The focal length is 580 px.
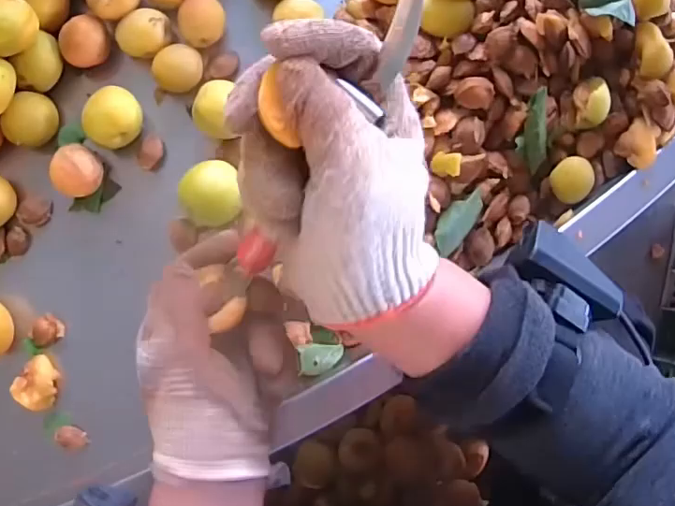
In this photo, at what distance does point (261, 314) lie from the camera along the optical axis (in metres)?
0.294

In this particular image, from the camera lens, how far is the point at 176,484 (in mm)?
260

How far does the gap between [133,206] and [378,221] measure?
236 millimetres

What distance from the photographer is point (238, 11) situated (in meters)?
0.410

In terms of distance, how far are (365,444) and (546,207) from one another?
0.872 feet

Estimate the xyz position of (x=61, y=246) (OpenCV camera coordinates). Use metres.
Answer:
(-0.203, -0.002, 0.391)

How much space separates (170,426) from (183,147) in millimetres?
220

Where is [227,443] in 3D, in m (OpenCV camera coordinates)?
(-0.050, 0.093, 0.264)

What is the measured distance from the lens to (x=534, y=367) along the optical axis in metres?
0.265

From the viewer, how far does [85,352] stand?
0.393 m

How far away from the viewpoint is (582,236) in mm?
364

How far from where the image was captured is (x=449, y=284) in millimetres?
260

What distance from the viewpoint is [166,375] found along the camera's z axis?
0.259 metres

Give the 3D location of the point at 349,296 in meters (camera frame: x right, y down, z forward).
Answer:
(0.005, 0.019, 0.247)

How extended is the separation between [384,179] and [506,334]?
0.323ft

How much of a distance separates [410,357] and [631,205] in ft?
0.713

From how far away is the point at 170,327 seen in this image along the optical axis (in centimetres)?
26.6
